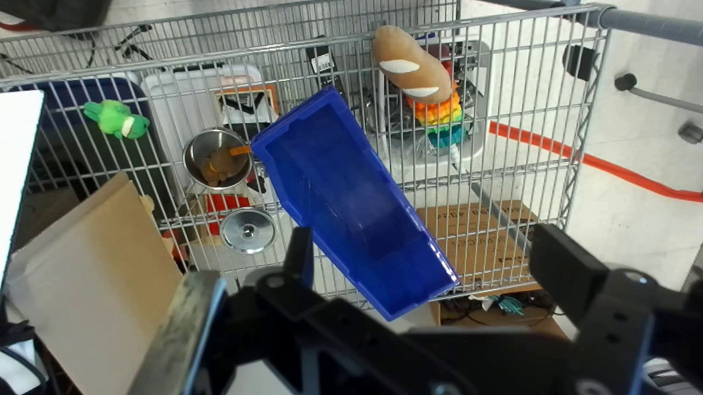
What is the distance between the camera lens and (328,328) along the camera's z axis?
3.55 inches

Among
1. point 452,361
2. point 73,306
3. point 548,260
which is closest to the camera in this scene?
point 452,361

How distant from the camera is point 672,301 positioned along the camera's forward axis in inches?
4.43

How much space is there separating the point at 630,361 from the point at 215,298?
0.310 feet

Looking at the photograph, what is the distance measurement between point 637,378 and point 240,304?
9.4cm

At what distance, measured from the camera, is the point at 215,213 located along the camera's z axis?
27.72 inches

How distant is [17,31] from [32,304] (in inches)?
38.27

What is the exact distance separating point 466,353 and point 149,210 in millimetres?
682

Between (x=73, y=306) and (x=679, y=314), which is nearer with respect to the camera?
(x=679, y=314)

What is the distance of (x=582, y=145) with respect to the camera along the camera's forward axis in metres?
0.72

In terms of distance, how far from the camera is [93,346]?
555 mm

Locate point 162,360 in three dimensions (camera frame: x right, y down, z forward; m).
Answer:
(-0.042, 0.035, 0.088)

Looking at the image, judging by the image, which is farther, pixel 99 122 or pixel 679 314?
pixel 99 122

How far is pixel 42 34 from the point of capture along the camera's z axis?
104.1 centimetres

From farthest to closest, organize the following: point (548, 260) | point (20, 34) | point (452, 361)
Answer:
point (20, 34) > point (548, 260) > point (452, 361)

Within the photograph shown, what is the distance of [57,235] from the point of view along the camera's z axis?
525 mm

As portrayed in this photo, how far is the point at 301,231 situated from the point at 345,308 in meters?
0.06

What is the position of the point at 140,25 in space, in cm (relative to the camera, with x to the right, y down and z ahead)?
(-57.7, -47.2, 109.3)

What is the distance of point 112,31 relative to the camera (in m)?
1.10

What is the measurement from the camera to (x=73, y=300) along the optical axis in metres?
0.53

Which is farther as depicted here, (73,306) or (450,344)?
(73,306)

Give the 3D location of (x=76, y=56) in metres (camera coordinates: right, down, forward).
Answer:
(-0.753, -0.389, 1.096)

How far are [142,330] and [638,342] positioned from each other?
2.293ft
